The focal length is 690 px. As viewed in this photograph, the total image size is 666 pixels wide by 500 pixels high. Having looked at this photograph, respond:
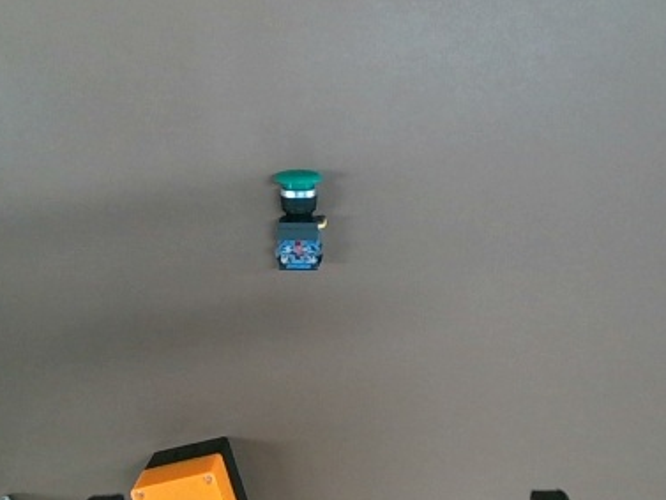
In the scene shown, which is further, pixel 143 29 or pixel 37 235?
pixel 37 235

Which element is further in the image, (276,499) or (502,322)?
(276,499)

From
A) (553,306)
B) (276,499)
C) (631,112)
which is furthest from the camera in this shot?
(276,499)

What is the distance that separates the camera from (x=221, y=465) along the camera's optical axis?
1.941ft

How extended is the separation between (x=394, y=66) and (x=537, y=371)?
0.960ft

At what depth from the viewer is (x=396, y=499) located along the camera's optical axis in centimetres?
63.1

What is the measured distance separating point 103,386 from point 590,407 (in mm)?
437

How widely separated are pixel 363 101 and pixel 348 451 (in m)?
0.31

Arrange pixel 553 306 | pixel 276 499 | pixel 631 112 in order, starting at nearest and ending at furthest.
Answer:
pixel 631 112, pixel 553 306, pixel 276 499

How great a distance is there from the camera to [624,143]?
0.55 meters

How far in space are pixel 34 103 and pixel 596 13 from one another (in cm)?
45.5

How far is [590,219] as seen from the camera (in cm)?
56.6

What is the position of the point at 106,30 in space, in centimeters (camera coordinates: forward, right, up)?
(54.9, -17.7, 17.3)

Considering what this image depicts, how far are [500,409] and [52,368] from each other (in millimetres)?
400

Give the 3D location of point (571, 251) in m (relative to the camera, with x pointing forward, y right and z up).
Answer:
(0.573, 0.204, -0.001)

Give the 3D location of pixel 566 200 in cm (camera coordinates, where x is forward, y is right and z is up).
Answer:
(56.3, 19.6, 4.2)

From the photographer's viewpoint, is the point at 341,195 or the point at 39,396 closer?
the point at 341,195

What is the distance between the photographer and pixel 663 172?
0.55 m

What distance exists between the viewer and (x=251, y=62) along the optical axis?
550 millimetres

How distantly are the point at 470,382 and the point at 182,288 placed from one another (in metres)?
0.27

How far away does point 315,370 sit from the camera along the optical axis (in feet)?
1.99

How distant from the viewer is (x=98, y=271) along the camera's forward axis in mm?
593

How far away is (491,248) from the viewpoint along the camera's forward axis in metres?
0.57
